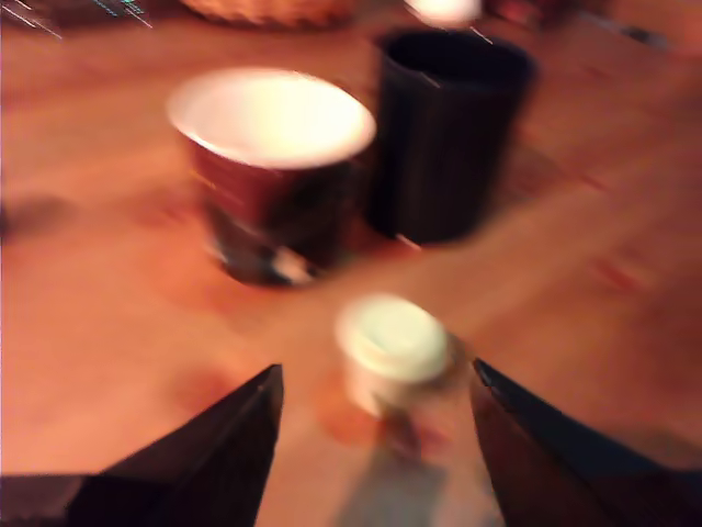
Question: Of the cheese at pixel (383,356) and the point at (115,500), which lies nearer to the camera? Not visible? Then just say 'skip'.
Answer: skip

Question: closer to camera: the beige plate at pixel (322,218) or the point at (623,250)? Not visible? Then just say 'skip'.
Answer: skip

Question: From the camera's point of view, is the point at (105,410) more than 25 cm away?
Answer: no

